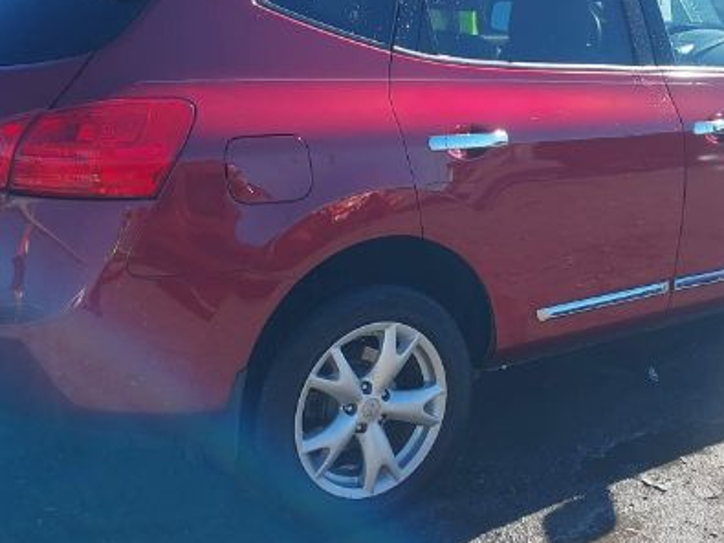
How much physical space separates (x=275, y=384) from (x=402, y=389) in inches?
20.3

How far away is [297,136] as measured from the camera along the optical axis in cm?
349

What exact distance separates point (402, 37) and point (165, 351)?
1.20 meters

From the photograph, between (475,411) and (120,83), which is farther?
(475,411)

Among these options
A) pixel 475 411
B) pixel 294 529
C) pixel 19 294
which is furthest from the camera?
pixel 475 411

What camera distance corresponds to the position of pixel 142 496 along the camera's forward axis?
4.16 m

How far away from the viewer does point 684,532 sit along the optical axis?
3880 millimetres

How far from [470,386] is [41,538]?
1406 millimetres

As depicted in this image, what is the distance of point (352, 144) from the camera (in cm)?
357

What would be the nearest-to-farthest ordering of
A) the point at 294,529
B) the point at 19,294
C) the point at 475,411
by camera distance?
the point at 19,294, the point at 294,529, the point at 475,411

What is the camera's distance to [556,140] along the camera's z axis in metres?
4.00

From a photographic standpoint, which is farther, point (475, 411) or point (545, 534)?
point (475, 411)

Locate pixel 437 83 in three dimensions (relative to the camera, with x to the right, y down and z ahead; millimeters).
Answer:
(232, -578, 3805)

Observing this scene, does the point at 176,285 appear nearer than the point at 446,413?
Yes

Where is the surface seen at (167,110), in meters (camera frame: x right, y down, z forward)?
(-0.51, -0.43, 3.34)

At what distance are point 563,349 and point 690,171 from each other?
789mm

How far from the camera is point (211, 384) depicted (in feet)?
11.4

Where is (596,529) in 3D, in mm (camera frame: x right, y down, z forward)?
(745, 817, 3915)

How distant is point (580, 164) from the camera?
13.4 feet

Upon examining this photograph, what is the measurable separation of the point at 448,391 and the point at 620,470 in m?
0.78

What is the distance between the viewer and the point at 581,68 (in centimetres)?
416

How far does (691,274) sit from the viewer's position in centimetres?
454

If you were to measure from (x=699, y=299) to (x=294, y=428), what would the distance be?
1.78 m
